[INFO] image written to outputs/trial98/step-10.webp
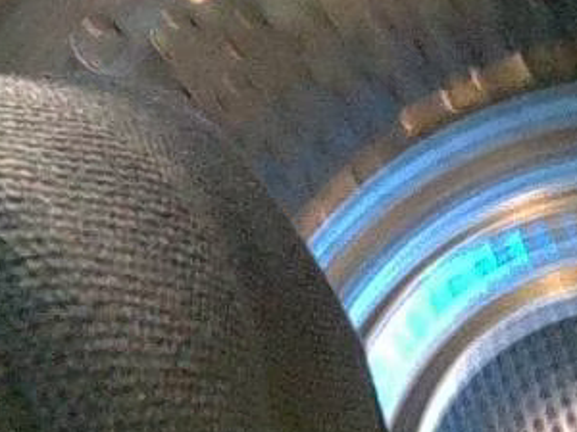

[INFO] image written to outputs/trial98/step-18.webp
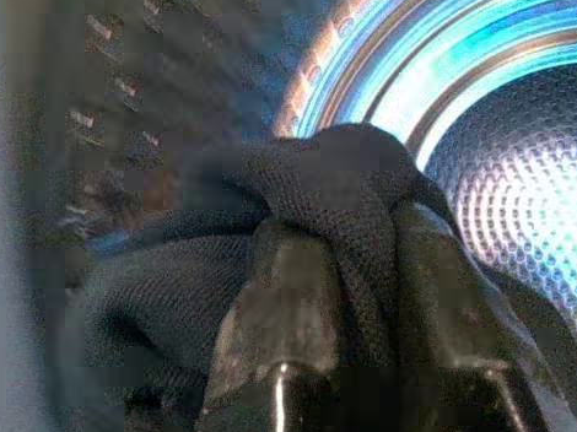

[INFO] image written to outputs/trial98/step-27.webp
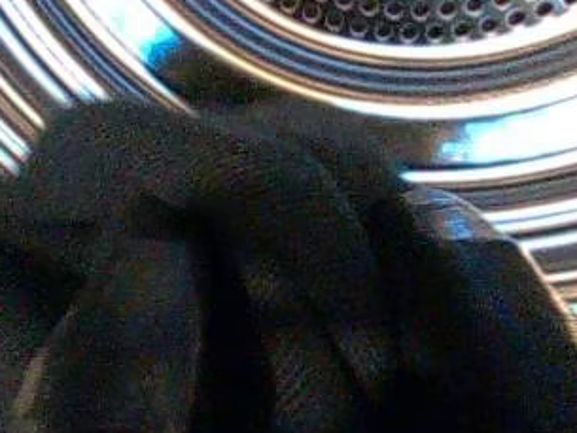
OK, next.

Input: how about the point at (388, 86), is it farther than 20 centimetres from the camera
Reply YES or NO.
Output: YES
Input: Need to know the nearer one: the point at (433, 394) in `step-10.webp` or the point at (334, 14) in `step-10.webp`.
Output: The point at (334, 14) in `step-10.webp` is in front.
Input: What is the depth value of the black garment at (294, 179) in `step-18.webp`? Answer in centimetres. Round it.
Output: Around 8 centimetres.
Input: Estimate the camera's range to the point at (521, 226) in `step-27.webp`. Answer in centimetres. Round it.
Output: Looks like 41 centimetres.
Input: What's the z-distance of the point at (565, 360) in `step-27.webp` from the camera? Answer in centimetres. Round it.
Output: I'd estimate 6 centimetres.
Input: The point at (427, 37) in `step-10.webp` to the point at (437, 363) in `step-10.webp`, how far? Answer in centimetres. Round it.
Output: It comes to 24 centimetres.
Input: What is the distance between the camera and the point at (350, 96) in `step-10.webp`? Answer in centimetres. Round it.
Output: Looks like 47 centimetres.
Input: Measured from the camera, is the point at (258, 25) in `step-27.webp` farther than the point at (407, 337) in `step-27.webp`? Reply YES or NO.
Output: YES
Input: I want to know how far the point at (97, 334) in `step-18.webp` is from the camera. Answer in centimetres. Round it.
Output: It's 9 centimetres away.
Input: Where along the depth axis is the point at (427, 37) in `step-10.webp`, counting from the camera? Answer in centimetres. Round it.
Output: It's about 45 centimetres away.
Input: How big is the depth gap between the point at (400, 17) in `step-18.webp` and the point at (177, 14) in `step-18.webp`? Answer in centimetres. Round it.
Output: About 18 centimetres further away.
